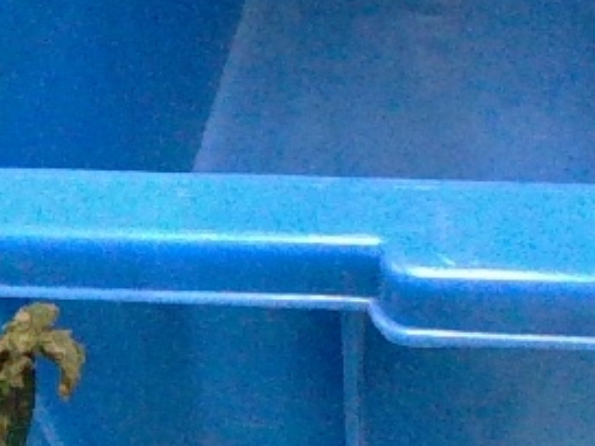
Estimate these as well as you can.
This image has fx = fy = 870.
Input: Estimate the distance from the camera to the empty blue box located at (512, 53). (in centimetres) Format: JSON
Output: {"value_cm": 46.7}
Input: depth check: the point at (565, 206) vs the point at (228, 108), which is farther
Format: JSON
Output: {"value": "point at (228, 108)"}
Input: Could you work out the distance between the point at (403, 245) and the point at (228, 108) (centimetres)? Format: JSON
Output: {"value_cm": 32.7}
Input: Find the depth of the point at (403, 245). (in centimetres) Format: JSON
Output: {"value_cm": 13.0}
Input: Give me the range from the camera to the point at (289, 206). (in centimetres) Format: JSON
Output: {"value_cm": 13.7}
Input: distance from camera to the point at (1, 252) (centimetres)? Format: JSON
Output: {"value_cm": 14.0}
